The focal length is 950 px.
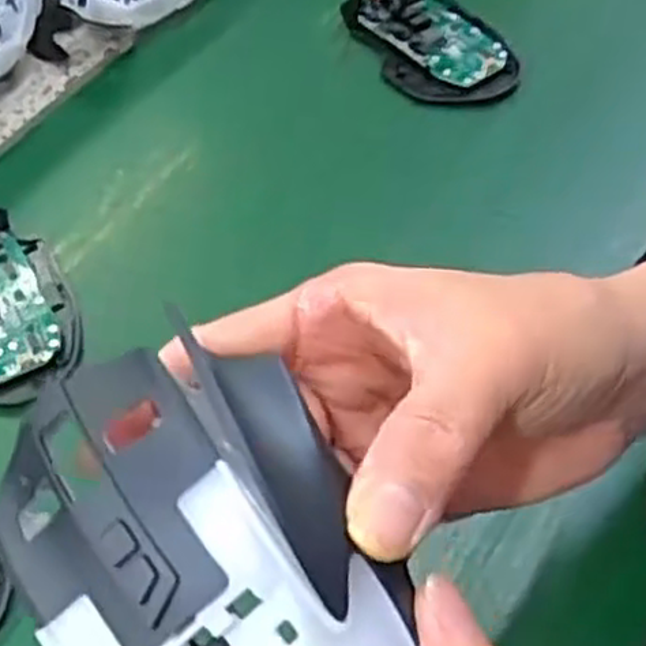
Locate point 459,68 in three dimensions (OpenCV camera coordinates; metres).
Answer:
(0.075, -0.140, 0.537)

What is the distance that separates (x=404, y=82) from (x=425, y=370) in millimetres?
360

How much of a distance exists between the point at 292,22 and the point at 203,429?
0.612 meters

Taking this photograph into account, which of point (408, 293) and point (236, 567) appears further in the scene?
point (408, 293)

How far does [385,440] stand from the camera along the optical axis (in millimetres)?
201

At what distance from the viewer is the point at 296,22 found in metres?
0.756

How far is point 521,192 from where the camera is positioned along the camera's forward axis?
970 mm

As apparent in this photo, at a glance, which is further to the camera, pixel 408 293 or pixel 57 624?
pixel 408 293

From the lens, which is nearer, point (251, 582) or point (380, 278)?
point (251, 582)

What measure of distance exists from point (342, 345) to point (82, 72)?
38.8 cm

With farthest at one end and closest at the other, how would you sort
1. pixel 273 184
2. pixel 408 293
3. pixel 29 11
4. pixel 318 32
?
pixel 273 184 > pixel 318 32 > pixel 29 11 > pixel 408 293

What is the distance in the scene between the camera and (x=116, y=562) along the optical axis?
186mm

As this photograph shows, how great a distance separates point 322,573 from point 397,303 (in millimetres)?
76

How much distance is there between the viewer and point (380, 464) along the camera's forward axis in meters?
0.200

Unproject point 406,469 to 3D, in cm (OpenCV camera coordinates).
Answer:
(1.7, 3.0, 19.7)

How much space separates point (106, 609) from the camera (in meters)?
0.188

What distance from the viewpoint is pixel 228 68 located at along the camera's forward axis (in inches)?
29.80

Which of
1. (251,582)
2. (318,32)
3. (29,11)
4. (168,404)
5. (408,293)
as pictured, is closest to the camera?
(251,582)

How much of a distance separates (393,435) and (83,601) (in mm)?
73

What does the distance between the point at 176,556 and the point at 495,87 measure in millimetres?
408

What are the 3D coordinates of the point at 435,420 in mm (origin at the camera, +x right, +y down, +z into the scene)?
(24, 20, 199)

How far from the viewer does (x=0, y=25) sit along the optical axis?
568 mm

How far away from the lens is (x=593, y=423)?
0.247 m
